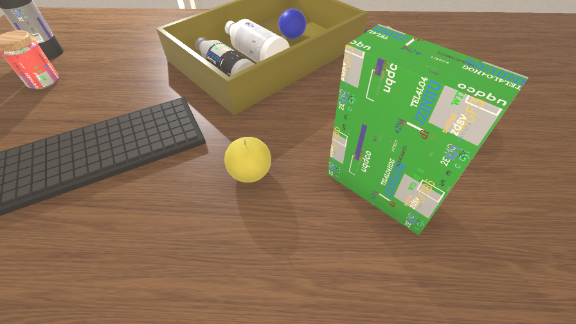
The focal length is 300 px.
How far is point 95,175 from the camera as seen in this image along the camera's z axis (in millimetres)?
457

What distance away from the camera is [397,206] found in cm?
39.8

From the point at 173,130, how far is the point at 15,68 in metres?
0.36

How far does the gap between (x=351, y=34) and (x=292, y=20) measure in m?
0.14

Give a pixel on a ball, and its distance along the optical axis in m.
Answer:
(292, 24), 0.692 m

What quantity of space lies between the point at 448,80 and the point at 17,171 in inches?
23.51

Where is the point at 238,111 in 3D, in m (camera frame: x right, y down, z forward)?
(-0.093, -0.095, 0.568)

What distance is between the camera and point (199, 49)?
66.5cm

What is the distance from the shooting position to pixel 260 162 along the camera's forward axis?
42.5 centimetres

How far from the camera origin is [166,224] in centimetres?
41.8

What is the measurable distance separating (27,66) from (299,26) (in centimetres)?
55.8

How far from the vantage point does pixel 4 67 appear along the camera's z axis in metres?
0.68

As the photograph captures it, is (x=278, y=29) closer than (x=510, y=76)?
No

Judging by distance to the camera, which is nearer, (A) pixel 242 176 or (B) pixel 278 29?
(A) pixel 242 176

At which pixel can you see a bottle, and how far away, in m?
(222,56), 0.598 m

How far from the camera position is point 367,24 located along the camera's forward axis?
0.79 m

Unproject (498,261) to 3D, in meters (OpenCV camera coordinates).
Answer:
(0.265, 0.125, 0.379)

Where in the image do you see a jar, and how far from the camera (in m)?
(27, 60), 0.576 m

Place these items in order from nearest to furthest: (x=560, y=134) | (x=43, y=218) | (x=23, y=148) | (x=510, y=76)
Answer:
(x=510, y=76), (x=43, y=218), (x=23, y=148), (x=560, y=134)

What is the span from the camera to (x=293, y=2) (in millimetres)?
814
